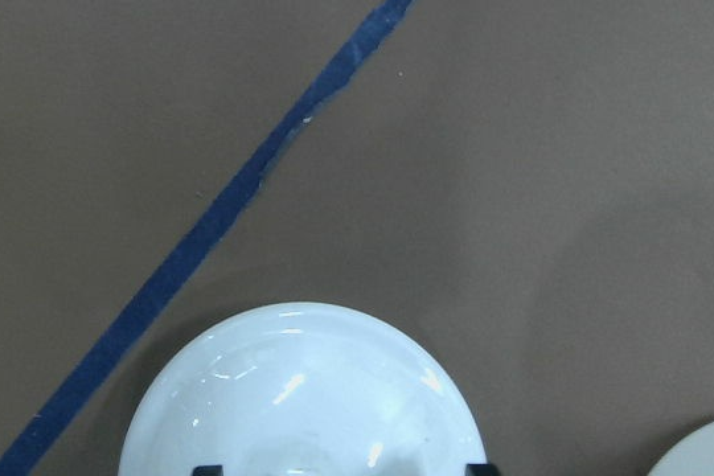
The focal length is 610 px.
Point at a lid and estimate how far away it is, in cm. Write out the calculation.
Pixel: (302, 397)
Edges: (147, 388), (458, 388)
Span in the image = 458 - 147 = 311 px
True span ≈ 9.2 cm
Depth = focal length * true span / span in the image = 610 * 9.2 / 311 = 18.0 cm
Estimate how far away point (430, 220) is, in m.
0.193
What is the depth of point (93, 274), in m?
0.193
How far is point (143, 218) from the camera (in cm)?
19.4
